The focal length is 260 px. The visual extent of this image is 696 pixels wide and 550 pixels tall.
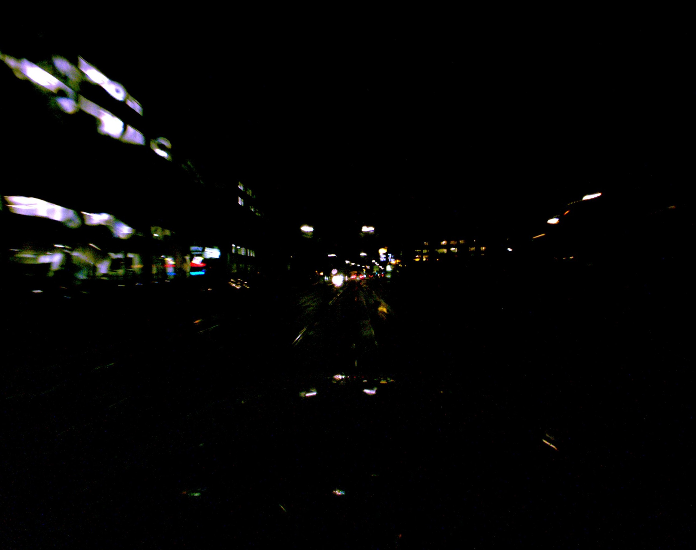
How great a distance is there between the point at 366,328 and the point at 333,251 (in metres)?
28.5

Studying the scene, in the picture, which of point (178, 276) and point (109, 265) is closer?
point (109, 265)

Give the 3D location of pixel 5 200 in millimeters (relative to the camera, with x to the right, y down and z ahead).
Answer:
(-21838, -4512, 16359)

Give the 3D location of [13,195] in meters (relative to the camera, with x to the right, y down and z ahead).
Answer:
(-21.50, -4.89, 16.49)

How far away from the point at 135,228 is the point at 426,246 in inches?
1204

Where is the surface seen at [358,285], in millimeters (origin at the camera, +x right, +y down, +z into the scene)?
(1047, 2338, 53242)

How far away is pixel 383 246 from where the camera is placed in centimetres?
6075

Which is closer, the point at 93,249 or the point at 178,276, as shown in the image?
the point at 93,249

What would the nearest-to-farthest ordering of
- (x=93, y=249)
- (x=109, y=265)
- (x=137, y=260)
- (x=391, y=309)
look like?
(x=391, y=309)
(x=93, y=249)
(x=109, y=265)
(x=137, y=260)

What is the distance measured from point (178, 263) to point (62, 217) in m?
11.5

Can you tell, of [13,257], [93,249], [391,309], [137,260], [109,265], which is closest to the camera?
[391,309]

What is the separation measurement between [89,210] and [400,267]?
35.7m

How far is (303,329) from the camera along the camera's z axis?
7.67 meters

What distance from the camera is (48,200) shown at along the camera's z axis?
18.2 meters

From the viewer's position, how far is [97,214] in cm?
2164

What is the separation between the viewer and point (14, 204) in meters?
16.5

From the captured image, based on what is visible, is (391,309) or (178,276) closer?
(391,309)

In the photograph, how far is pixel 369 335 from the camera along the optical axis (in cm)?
697

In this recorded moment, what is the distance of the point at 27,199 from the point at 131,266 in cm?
878

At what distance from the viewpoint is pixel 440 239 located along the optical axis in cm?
2961

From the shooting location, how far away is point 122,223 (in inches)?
958

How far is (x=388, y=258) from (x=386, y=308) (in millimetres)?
55956

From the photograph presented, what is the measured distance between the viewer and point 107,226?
26548 millimetres
